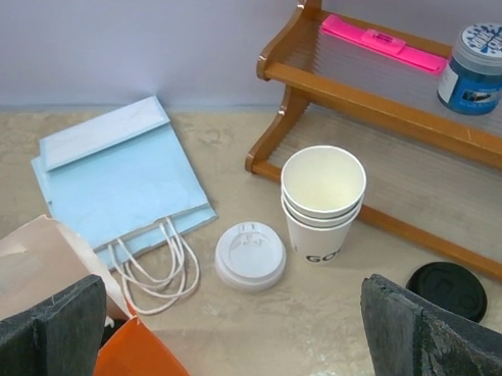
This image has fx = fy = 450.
Query: What width must the gripper clear to close on the white lid located at <249, 252>, in inches? Leave out the unit.
Result: 3.4
Query: Give me the depth of the white lid located at <249, 252>. Answer in inches. Leave out the unit.
Result: 21.8
Query: Straight-line distance, the black lid located at <444, 282> to the white lid located at <249, 252>, in inches? Leave out the unit.
Result: 9.1
